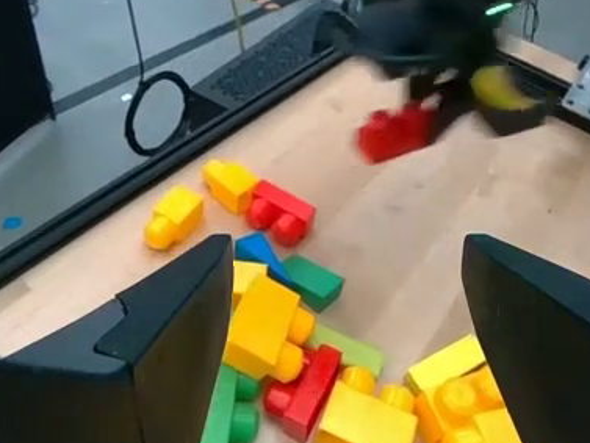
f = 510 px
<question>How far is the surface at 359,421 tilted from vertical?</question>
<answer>87 degrees</answer>
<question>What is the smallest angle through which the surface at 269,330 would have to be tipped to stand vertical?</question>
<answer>74 degrees</answer>
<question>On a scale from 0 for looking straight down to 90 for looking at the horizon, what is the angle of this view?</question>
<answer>40 degrees</answer>
